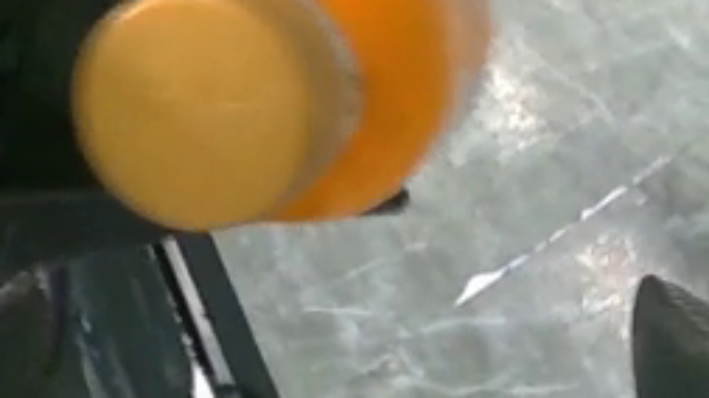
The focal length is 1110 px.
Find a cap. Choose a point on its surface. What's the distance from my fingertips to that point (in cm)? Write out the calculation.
Where the fingertips would meet: at (337, 307), depth ≈ 14.9 cm
Cap: at (217, 91), depth ≈ 16.7 cm
Forward = object depth − fingertip depth = 16.7 − 14.9 = 1.8 cm
Right of the fingertips ≈ -1.9 cm
Down from the fingertips ≈ -3.0 cm
Straight-line distance = √(forward² + right² + down²) = √(1.8² + (-1.9)² + (-3.0)²) = 4.0 cm
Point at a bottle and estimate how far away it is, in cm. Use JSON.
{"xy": [295, 65], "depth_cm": 16.4}
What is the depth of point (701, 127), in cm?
42.4
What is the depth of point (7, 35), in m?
0.204
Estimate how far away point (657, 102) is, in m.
0.435
